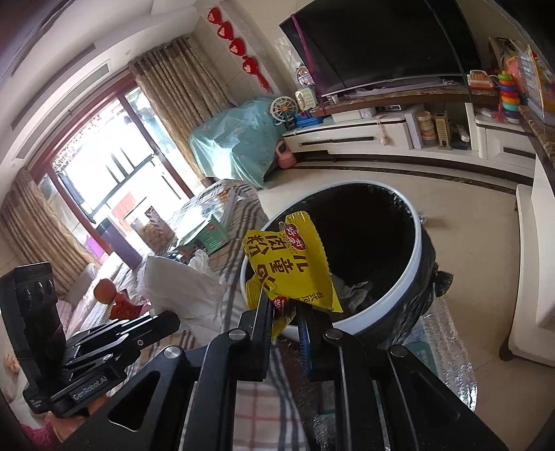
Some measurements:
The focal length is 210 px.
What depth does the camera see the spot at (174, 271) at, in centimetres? Looks like 15.3 cm.
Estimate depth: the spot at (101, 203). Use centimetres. It's 284.1 cm away.
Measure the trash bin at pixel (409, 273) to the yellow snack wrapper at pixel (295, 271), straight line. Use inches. 3.9 in
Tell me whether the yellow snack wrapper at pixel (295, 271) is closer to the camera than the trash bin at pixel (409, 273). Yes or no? yes
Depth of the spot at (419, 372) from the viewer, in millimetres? 50 mm or so.
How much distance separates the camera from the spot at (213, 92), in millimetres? About 2209 mm from the camera.
